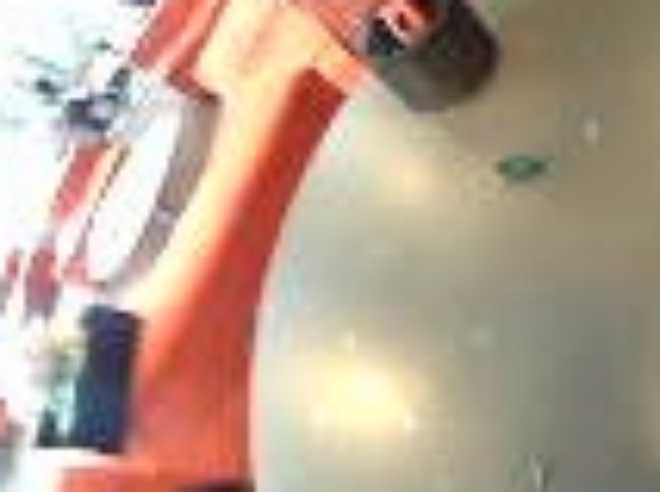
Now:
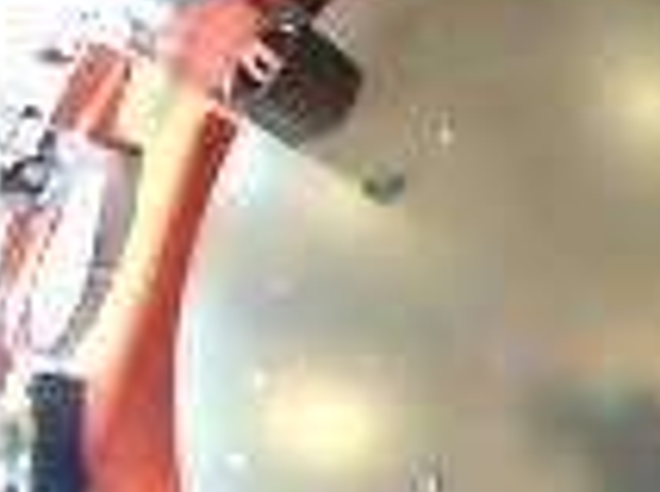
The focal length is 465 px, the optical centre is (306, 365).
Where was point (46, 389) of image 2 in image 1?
[102, 323]
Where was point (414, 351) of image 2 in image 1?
[534, 338]
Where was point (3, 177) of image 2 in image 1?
[69, 109]
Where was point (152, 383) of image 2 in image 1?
[208, 333]
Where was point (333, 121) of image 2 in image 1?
[463, 95]
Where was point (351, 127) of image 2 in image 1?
[483, 104]
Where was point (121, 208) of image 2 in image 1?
[193, 155]
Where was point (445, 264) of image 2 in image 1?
[578, 256]
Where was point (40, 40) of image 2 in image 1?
out of view
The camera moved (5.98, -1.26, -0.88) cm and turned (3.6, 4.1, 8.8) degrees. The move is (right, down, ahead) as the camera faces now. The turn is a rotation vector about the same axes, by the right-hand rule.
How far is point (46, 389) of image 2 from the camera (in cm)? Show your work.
Match in image 1: (102, 323)
Lens distortion: too large to triangulate
Depth ≈ 107.1 cm
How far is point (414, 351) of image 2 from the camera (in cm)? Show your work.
Match in image 1: (534, 338)
Lens distortion: too large to triangulate
Depth ≈ 34.0 cm
